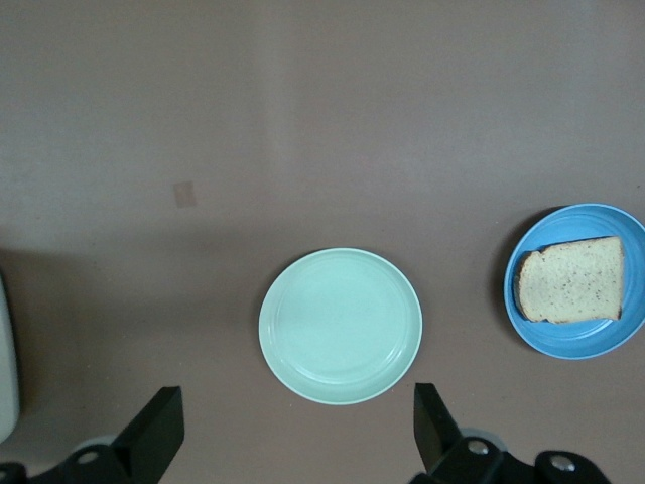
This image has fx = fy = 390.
Input: How far forward is the bread slice, measured from the fingertips along where the gripper points?
Output: 32.0 cm
Input: lateral offset of the bread slice from the gripper fingers?
Output: 31.2 cm to the right
